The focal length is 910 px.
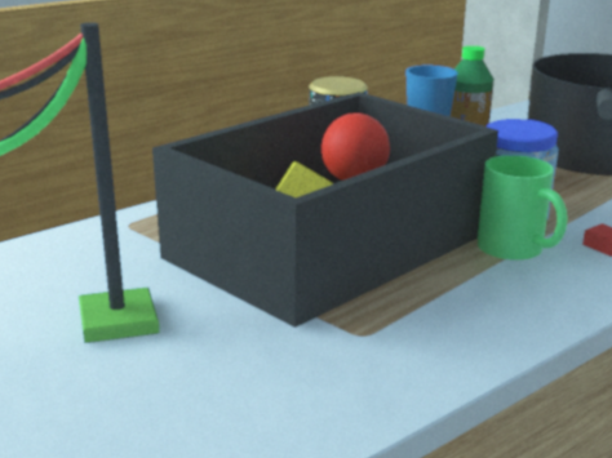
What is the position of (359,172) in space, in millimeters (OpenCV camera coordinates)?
(56, -59, 951)

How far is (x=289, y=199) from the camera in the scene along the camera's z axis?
2.563 ft

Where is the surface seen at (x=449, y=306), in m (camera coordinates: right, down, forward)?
(0.137, 0.074, 0.860)

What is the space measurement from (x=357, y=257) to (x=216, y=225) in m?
0.136

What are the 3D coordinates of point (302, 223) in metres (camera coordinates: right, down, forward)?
(-0.003, -0.004, 0.784)

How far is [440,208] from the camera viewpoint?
930 millimetres

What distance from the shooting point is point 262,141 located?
0.988 meters

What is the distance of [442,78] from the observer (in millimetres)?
1186

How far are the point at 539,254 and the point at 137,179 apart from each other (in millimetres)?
749

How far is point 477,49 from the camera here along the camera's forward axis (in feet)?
4.072

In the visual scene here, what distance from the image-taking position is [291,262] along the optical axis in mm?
796

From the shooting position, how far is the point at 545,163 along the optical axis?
3.138 feet

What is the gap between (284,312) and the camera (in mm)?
823

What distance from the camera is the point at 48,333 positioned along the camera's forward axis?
80.9cm

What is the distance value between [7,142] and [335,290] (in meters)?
0.312
